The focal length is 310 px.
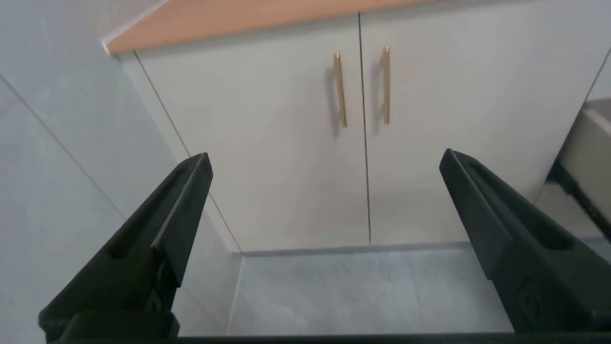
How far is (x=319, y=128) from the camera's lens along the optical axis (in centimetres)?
63.9

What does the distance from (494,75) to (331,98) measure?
29.5 centimetres

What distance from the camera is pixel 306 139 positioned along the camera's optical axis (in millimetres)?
662

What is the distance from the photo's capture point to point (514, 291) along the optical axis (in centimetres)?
8.4

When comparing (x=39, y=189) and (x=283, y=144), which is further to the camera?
(x=283, y=144)

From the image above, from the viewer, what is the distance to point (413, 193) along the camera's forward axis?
762 mm

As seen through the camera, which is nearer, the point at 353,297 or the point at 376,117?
the point at 376,117

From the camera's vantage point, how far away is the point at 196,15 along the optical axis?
0.574 metres

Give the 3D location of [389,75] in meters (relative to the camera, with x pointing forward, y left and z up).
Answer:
(0.538, -0.153, 0.180)

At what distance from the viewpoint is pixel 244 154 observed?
2.280 feet

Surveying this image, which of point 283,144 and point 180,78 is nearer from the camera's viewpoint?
point 180,78

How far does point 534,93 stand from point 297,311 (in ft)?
2.652

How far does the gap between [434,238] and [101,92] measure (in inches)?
34.55

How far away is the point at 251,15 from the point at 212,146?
290 millimetres

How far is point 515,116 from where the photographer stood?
1.956 ft

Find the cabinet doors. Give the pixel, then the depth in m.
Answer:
(285, 143), 0.670 m

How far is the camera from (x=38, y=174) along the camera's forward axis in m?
0.404

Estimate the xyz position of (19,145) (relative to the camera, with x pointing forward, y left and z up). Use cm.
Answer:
(38.4, 36.1, 4.0)
